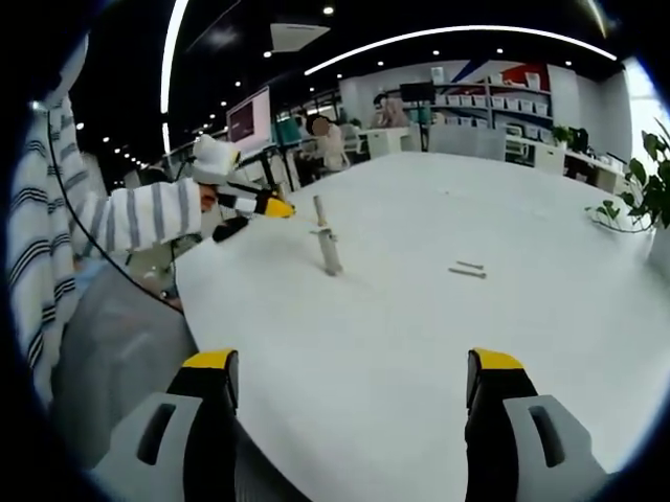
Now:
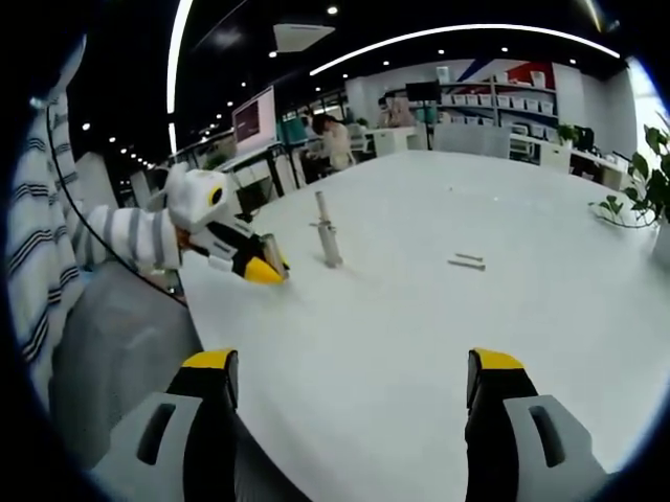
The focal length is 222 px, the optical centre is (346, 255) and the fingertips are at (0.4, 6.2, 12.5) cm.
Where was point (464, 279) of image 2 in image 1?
[464, 286]
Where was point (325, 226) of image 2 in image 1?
[325, 234]
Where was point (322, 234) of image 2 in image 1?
[323, 242]
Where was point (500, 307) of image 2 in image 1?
[500, 314]
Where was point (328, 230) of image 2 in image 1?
[328, 238]
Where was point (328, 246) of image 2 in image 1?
[328, 254]
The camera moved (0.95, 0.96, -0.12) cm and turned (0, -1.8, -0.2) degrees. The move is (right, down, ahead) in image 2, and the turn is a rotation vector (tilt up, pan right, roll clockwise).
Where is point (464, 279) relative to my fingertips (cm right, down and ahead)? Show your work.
Match in image 1: (464, 286)
Lens distortion: too large to triangulate
Depth by eye ≈ 24.3 cm
Right of the camera ≈ 14.5 cm
Down from the camera ≈ 3.0 cm
Offset = (right, down, depth) − fingertips = (14.5, 3.0, 24.3) − (0.4, 6.2, 12.5) = (14.1, -3.2, 11.8) cm
Is that point where the fingertips would close? no
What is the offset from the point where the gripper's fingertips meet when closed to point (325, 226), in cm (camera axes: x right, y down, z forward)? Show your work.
Match in image 1: (325, 234)
Lens distortion: small
Without the rotation = (325, 234) rotated by (0, 1.8, 0.2) degrees = (332, 234)
Shift in y = 234 − 226 = 8 px, too small to triangulate
Depth by eye ≈ 28.3 cm
Right of the camera = (x − centre x) × depth / focal length = (325 − 346) × 28.3 / 222 = -2.7 cm
Down from the camera = (y − centre y) × depth / focal length = (226 − 255) × 28.3 / 222 = -3.7 cm
Offset = (right, down, depth) − fingertips = (-2.7, -3.7, 28.3) − (0.4, 6.2, 12.5) = (-3.1, -9.9, 15.8) cm
Is that point where the fingertips would close? no
